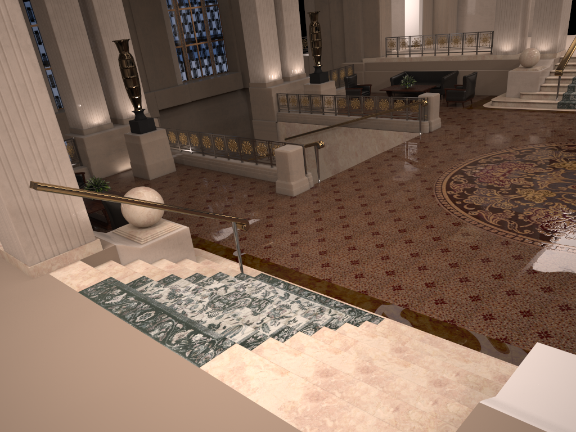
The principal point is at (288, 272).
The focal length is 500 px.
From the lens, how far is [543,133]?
34.9 ft

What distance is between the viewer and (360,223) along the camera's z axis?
24.7 ft

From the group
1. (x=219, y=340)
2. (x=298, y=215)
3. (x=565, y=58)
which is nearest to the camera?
(x=219, y=340)

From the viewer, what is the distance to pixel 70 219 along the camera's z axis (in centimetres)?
494

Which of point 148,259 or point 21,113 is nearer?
point 21,113

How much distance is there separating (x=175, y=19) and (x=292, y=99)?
8940mm

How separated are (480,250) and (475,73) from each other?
929cm

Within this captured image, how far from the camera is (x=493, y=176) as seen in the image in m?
8.67

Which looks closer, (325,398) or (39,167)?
(325,398)

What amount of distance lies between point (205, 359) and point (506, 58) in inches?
569

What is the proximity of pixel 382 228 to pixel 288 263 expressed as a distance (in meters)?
1.63

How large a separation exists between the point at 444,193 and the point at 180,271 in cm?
486

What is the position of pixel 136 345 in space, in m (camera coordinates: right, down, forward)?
(-1.10, 0.53, 3.61)

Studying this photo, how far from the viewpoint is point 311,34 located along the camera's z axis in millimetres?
13740

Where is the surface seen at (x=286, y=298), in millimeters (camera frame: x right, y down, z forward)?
(-20, 261, 4954)

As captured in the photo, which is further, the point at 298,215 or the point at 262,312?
the point at 298,215

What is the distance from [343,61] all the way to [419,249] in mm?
13818

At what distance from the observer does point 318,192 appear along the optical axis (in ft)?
29.3

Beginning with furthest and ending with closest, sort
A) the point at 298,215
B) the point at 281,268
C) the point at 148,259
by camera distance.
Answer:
1. the point at 298,215
2. the point at 281,268
3. the point at 148,259

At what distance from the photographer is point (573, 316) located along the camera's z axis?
492 centimetres

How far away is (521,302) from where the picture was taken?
523cm

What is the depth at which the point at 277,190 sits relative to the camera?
9145 mm

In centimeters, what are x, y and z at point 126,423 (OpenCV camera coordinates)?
(-95, 89, 292)
